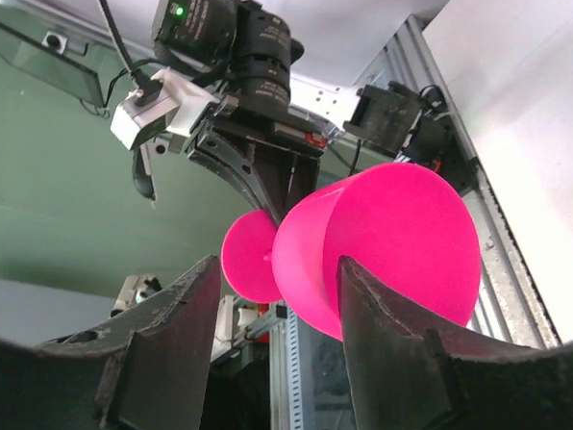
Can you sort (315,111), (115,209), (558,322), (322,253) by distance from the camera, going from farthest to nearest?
(115,209), (315,111), (558,322), (322,253)

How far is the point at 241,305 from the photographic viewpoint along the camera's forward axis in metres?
1.03

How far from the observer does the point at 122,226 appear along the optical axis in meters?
1.58

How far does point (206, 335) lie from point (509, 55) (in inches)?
21.68

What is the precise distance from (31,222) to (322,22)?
1.43 meters

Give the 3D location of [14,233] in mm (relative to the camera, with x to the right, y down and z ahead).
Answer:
(-1146, 77, 1553)

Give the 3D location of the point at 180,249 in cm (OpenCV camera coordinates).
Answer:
(-50.0, 16.3, 175.9)

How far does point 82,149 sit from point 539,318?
1321 millimetres

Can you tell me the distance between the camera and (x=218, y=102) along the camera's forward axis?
27.9cm

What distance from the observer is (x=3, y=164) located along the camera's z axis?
1268 millimetres

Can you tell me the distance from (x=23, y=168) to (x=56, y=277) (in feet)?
2.44

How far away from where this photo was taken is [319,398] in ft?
2.11

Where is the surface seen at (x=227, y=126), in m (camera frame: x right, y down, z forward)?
(-0.044, -0.066, 0.279)

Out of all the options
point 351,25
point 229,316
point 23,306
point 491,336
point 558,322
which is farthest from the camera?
point 23,306

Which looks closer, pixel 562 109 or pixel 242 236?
pixel 242 236

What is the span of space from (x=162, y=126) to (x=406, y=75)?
52.5 centimetres

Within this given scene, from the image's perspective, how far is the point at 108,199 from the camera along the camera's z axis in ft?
4.74

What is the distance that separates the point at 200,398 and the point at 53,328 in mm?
1939

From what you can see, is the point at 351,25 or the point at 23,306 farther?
the point at 23,306

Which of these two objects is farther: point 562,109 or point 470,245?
point 562,109

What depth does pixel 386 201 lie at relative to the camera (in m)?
0.17

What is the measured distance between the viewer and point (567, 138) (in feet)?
1.31

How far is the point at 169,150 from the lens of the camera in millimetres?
912
